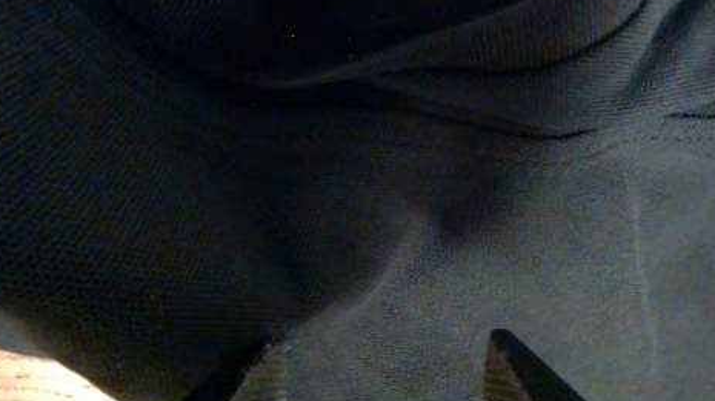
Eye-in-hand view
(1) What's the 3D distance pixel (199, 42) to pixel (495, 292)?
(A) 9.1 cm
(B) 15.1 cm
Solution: A
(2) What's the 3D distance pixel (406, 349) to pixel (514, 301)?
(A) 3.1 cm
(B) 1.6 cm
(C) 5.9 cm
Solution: A
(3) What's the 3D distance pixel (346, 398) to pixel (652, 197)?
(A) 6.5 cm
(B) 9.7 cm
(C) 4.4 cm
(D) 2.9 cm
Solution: B
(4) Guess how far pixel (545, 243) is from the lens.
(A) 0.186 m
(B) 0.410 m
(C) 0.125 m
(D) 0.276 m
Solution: C
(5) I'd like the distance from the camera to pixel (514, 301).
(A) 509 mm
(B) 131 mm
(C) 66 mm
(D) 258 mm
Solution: B
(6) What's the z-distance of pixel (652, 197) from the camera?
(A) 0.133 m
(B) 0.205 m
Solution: A
